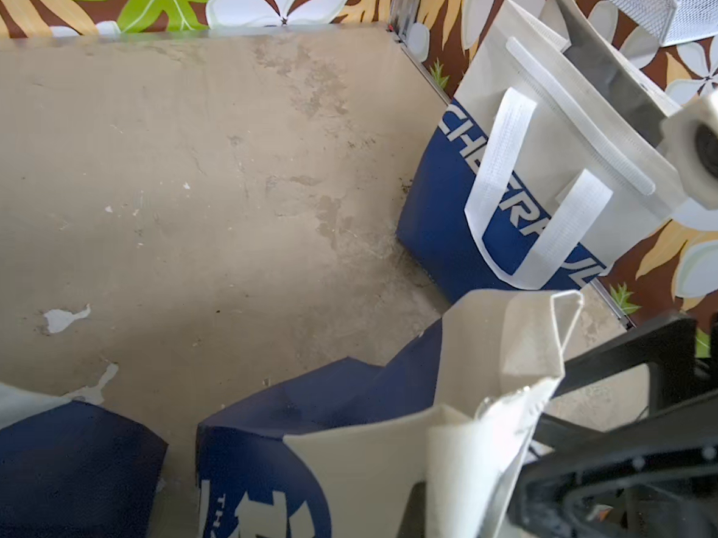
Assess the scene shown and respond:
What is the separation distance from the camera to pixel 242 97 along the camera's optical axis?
1.888 ft

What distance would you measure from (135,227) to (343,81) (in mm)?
353

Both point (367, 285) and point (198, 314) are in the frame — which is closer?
point (198, 314)

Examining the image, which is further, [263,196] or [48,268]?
[263,196]

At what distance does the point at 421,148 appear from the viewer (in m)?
0.601

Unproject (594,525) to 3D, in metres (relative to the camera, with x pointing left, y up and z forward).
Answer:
(-0.059, -0.061, 0.092)

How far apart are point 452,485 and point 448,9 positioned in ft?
2.591

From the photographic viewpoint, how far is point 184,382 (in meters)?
0.384

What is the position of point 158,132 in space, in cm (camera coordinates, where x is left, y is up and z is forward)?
(21.7, 14.3, 51.9)

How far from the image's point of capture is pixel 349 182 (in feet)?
1.768

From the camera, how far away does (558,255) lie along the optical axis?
287 millimetres

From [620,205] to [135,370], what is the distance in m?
0.404

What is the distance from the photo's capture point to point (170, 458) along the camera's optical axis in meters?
0.354

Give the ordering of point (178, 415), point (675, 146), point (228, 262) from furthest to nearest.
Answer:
point (228, 262) → point (178, 415) → point (675, 146)

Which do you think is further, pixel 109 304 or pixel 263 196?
pixel 263 196

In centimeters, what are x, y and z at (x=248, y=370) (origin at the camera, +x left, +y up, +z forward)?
(9.5, -8.7, 39.8)

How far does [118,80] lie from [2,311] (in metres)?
0.285

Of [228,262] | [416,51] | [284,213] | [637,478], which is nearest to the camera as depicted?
[637,478]

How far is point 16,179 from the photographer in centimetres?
45.6

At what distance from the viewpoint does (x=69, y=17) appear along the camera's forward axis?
58.1 centimetres

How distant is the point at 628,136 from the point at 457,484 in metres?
0.264

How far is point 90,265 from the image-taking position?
424mm

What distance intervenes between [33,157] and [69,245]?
0.346 feet
